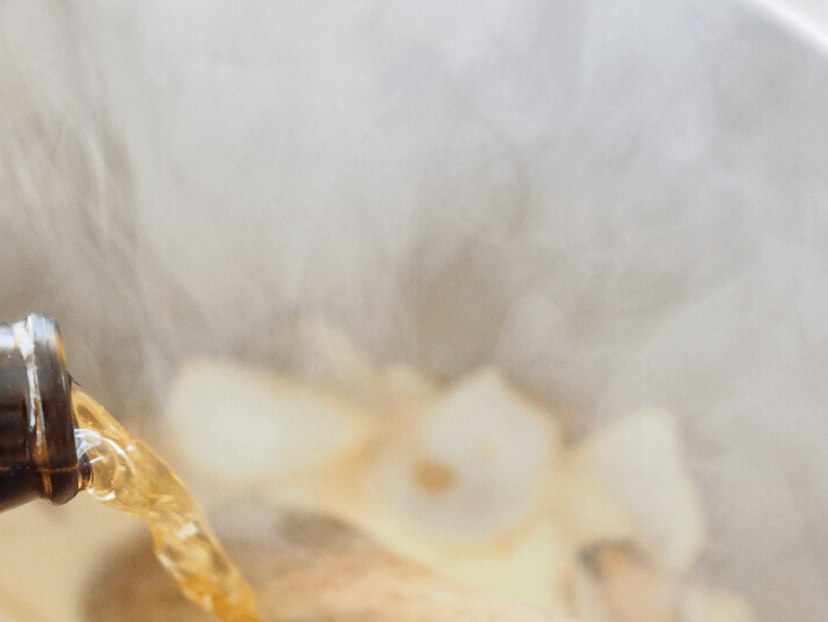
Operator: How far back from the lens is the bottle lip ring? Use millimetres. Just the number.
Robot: 242
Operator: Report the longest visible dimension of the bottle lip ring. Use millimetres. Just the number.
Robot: 27
